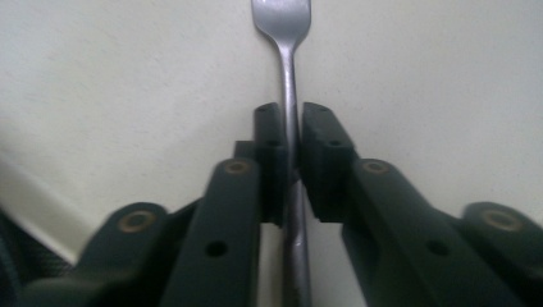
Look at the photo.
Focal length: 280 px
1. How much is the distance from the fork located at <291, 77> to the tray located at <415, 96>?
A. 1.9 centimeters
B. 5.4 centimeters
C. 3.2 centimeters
B
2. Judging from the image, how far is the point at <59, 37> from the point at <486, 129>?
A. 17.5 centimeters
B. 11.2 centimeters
A
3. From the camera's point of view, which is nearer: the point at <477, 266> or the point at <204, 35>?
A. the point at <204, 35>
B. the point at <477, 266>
B
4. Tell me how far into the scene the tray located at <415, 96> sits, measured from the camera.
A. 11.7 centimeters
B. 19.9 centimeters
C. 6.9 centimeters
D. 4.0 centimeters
A
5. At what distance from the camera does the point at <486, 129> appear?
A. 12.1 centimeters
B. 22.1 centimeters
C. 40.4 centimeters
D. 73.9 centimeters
A
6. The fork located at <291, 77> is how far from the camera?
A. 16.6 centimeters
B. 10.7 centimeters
B
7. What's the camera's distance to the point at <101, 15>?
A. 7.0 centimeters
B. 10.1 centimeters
B
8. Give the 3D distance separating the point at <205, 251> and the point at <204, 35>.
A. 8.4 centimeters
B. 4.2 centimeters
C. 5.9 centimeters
A
